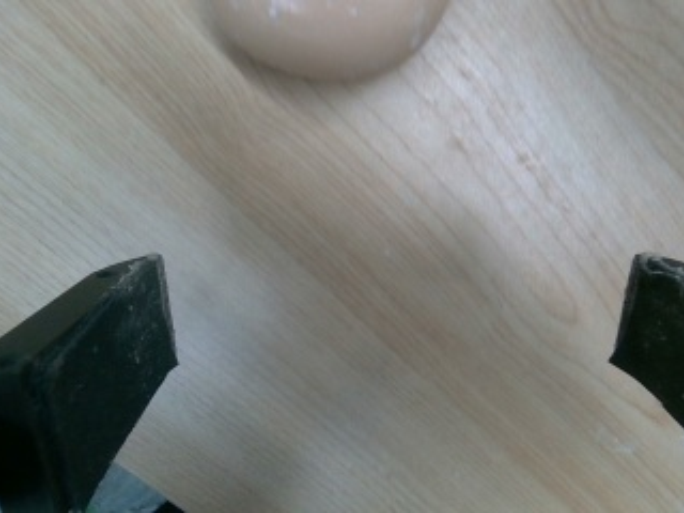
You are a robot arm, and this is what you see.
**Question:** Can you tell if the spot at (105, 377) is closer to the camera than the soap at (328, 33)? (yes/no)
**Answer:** yes

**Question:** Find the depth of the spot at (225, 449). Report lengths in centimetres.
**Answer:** about 13.8 cm

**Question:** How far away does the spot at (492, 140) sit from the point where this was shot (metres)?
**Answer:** about 0.120 m

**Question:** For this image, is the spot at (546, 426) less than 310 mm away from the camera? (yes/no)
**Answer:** yes

